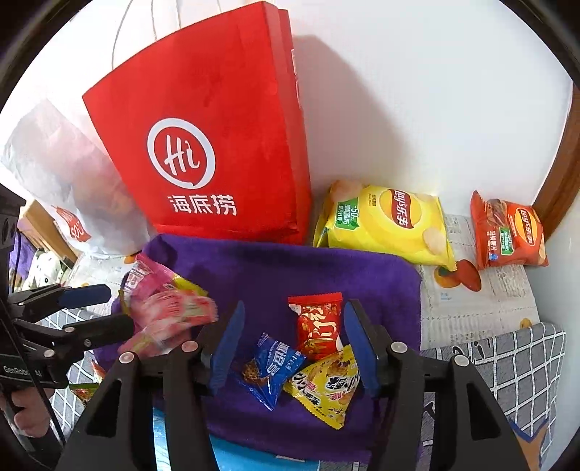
Checking: how far is point (260,94) from the blue packet at (272,369)? A rough figure will do.
Answer: 9 inches
Are the camera and the yellow packet at (326,388) separated by more than 7 inches? (Y/N)
Answer: N
Find a red packet and give the pixel.
Answer: (319,322)
